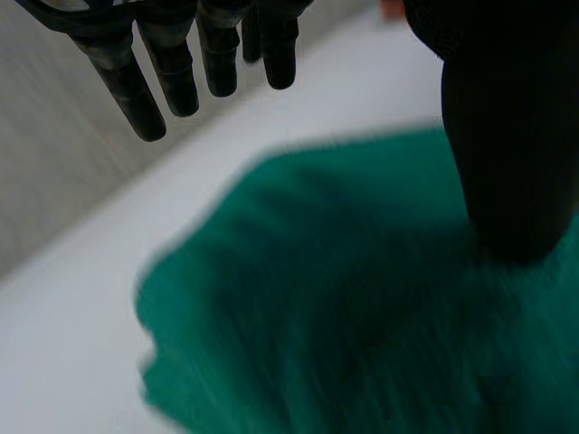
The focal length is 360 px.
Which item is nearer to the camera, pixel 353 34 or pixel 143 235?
pixel 143 235

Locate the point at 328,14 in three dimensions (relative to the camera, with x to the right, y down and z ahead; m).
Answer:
(0.091, -0.492, 0.840)

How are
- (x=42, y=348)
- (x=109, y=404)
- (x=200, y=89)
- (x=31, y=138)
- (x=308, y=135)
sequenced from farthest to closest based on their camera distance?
1. (x=200, y=89)
2. (x=31, y=138)
3. (x=308, y=135)
4. (x=42, y=348)
5. (x=109, y=404)

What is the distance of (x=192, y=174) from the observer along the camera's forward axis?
477 mm

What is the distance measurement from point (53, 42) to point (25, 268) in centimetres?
35.3

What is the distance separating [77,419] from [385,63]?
0.466 metres

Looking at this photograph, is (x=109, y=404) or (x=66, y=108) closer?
(x=109, y=404)

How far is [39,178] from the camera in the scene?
0.565 m

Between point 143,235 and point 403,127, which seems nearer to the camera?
point 403,127

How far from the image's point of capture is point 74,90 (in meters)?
0.572

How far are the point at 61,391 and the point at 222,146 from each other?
35.9cm

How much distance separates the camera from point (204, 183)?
0.424 meters

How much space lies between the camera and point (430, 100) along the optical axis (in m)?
0.310

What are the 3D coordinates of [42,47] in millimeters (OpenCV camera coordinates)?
(-379, -265, 539)

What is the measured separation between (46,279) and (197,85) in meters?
0.432

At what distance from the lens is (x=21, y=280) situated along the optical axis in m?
0.498

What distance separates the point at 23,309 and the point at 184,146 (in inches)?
14.21

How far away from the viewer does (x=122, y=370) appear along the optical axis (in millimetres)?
229

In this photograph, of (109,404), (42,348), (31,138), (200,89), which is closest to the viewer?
(109,404)

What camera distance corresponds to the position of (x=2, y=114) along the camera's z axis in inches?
20.65

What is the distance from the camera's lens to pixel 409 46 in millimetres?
452

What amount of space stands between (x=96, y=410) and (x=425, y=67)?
412mm

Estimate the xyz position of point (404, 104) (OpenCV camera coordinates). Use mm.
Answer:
(106, -108, 329)
